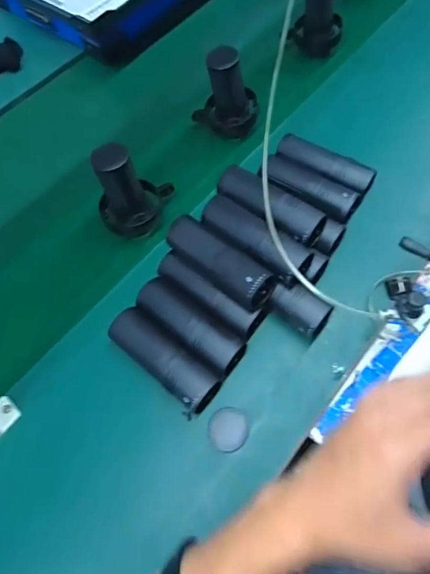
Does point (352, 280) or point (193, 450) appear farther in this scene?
point (352, 280)

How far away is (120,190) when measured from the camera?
24.12 inches

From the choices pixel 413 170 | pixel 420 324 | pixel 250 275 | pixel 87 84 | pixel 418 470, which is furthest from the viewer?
pixel 87 84

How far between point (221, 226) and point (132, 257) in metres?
0.22

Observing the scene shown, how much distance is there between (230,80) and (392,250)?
375 millimetres

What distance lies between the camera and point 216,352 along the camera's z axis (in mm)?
548

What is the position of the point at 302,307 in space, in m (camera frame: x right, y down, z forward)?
(0.117, 0.026, 0.560)

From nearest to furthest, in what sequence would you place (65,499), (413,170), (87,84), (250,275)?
1. (250,275)
2. (65,499)
3. (413,170)
4. (87,84)

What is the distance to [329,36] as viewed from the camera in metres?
0.78

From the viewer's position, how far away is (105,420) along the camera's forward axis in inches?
25.48

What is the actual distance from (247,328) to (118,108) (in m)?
0.63

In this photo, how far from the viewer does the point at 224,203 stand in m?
0.59

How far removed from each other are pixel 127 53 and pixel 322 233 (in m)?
0.63

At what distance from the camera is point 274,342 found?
1.973 feet

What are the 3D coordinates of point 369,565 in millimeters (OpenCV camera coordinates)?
(92, 162, 262)

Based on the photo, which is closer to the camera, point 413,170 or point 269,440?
point 269,440

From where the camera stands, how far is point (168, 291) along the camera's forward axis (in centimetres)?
59.5

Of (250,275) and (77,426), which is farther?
(77,426)

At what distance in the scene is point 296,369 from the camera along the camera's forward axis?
57.3 centimetres

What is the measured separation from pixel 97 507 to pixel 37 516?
3.04 inches

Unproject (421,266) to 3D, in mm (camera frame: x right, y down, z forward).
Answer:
(310, -32, 611)

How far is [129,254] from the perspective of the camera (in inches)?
28.61

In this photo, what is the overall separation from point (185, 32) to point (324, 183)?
2.052 feet
